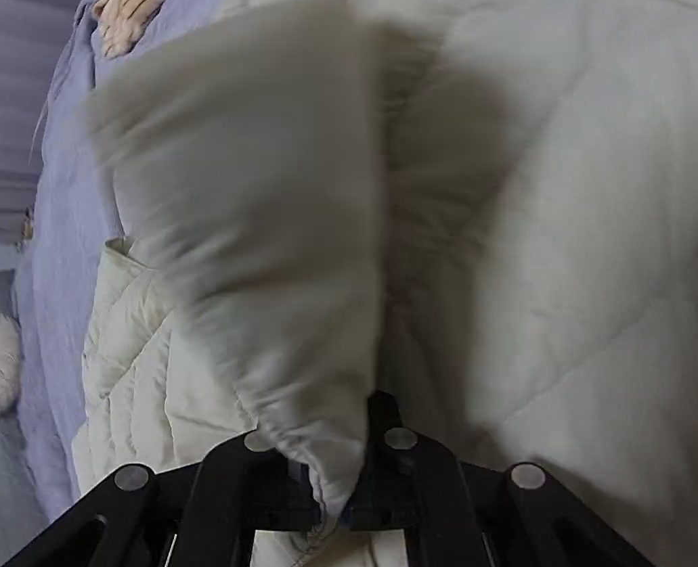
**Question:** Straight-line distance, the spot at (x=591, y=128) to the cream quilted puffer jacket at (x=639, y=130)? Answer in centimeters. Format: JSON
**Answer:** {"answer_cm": 1.1}

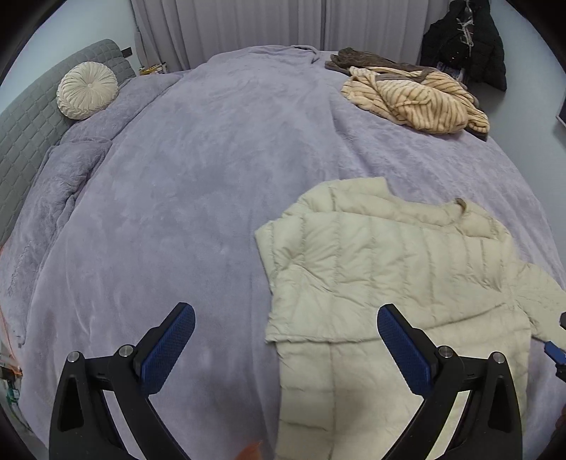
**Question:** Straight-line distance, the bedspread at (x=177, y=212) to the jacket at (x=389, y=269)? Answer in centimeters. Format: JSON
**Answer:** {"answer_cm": 31.4}

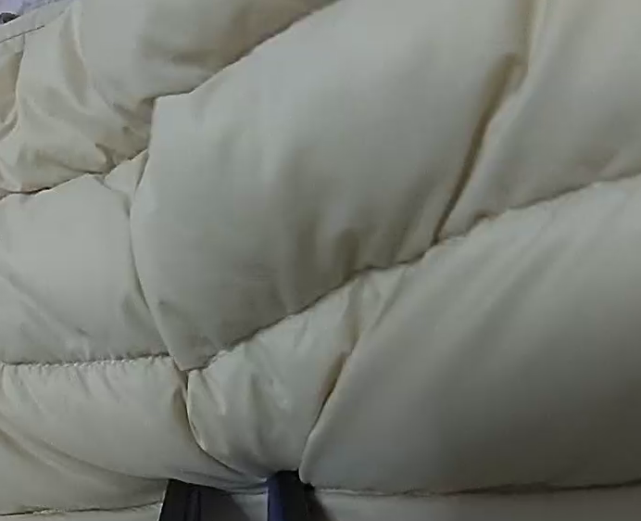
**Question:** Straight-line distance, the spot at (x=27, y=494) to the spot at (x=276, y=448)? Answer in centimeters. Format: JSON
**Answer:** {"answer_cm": 5.9}

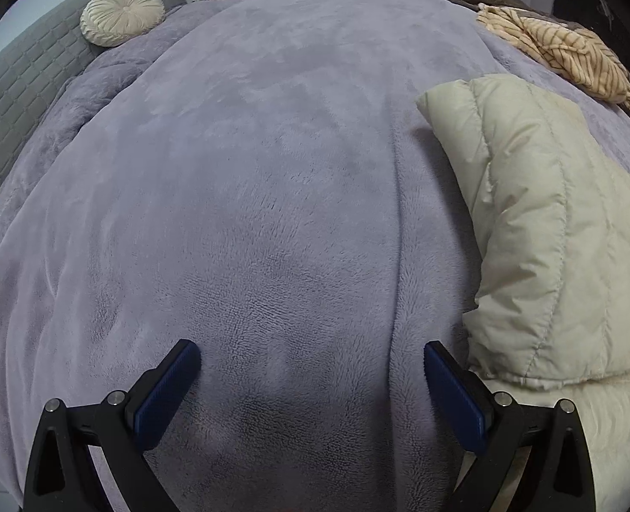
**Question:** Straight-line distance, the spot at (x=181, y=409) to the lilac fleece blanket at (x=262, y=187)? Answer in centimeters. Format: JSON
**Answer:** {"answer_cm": 12.8}

